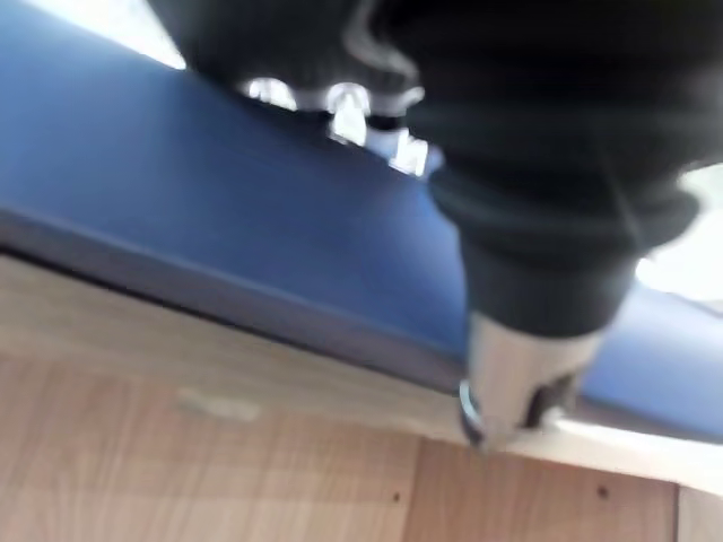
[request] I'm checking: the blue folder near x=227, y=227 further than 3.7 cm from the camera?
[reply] Yep.
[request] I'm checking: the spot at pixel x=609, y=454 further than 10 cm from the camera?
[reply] Yep.
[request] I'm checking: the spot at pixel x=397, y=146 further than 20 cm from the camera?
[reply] Nope.
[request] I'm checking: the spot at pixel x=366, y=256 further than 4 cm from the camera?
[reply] Yep.
